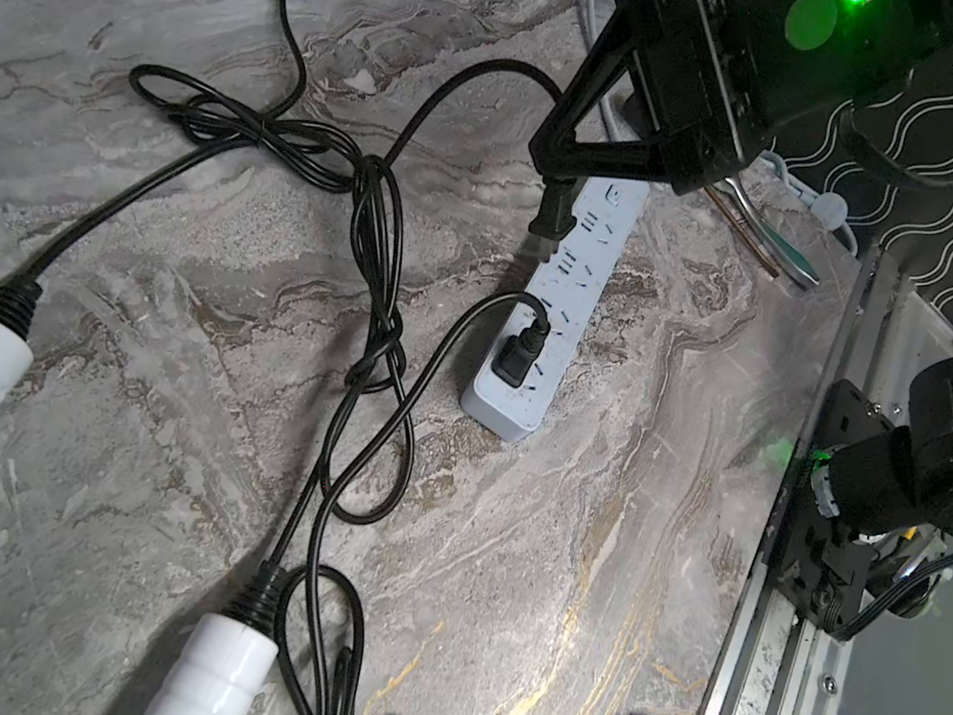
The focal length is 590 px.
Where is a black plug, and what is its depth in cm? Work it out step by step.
Position in the image: (521, 351)
Edge pixels: (503, 380), (540, 317)
Span in pixels = √((540 - 503)² + (380 - 317)²) = 73 px
Actual span ≈ 4.1 cm
Depth = focal length × actual span / span in pixels = 590 × 4.1 / 73 = 33.1 cm
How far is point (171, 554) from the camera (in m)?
0.257
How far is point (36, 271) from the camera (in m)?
0.258
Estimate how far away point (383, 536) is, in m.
0.298
